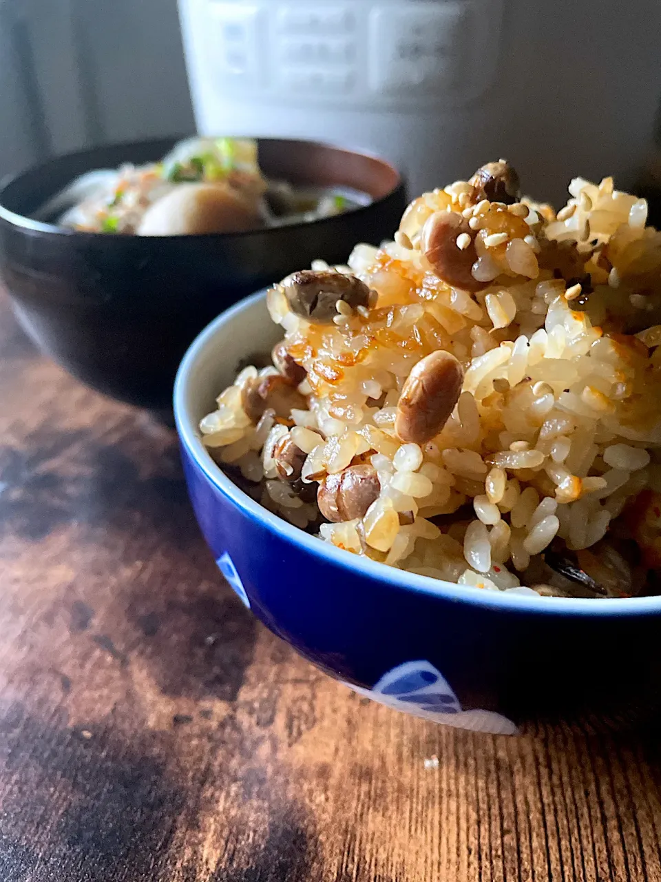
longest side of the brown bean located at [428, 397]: 1.5 cm
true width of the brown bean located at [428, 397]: 0.8 cm
